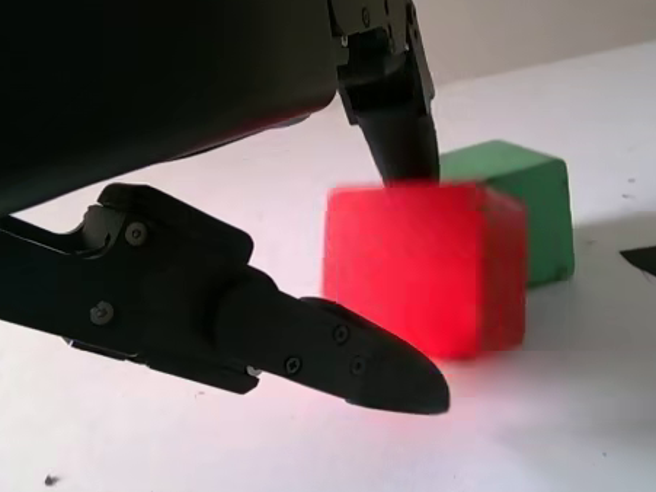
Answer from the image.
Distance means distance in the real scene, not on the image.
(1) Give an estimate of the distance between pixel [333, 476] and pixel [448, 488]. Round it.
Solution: Measured point to point, pixel [333, 476] and pixel [448, 488] are 3 centimetres apart.
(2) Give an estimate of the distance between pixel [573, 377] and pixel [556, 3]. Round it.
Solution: Measured point to point, pixel [573, 377] and pixel [556, 3] are 52 centimetres apart.
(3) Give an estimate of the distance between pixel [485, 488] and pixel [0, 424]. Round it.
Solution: Measured point to point, pixel [485, 488] and pixel [0, 424] are 17 centimetres apart.
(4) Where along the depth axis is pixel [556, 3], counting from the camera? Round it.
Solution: Relative to the camera, pixel [556, 3] sits at a depth of 58 centimetres.
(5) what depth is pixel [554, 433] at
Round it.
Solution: From where the picture was taken, pixel [554, 433] is about 16 centimetres away.
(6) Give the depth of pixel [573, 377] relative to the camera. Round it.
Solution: From the lens, pixel [573, 377] is about 18 centimetres away.
